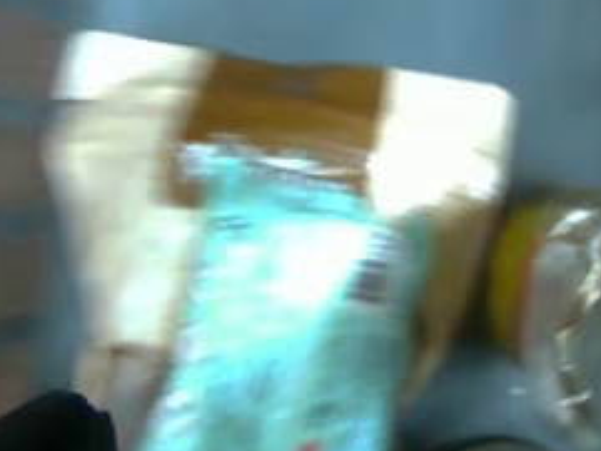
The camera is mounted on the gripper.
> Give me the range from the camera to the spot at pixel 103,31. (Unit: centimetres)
31.1 cm.
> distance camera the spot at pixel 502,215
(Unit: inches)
11.3 in.
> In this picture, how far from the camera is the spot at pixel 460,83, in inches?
11.4 in.
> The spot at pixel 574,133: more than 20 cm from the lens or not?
Yes.
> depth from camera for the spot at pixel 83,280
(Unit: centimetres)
29.6 cm.
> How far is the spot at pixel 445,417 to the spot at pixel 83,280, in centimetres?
13.3 cm.
